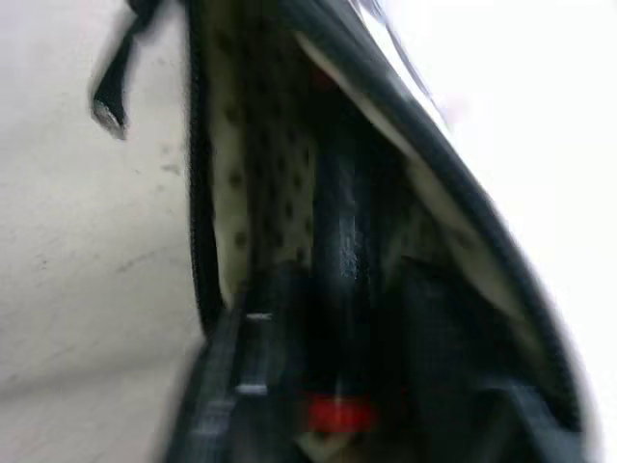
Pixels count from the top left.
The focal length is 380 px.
Question: Which is further off, the red marker near column 342, row 280 or the spot at pixel column 57, row 343?
Answer: the spot at pixel column 57, row 343

Question: checking depth order, the spot at pixel column 469, row 271 or the spot at pixel column 66, row 289 nearer the camera?
Answer: the spot at pixel column 469, row 271

Question: Quick one: depth of the spot at pixel column 405, row 130? I need it in centimeters. A rough figure will do.
Answer: 6cm

Question: Less than 20cm between the lens and the spot at pixel column 349, row 352? (yes/no)
Answer: yes

Question: So how far away from us is the spot at pixel column 244, row 305 in this picture? I need it in centimeters. A rough figure will do.
Answer: 7cm

Question: Please tell me the depth of the spot at pixel column 419, row 164 as seen from the camera. I need it in centimeters. A rough figure will do.
Answer: 7cm

Question: How far is the spot at pixel column 405, row 130 away from the red marker near column 342, row 280? I need it in centimeters. A rough figure will do.
Answer: 4cm

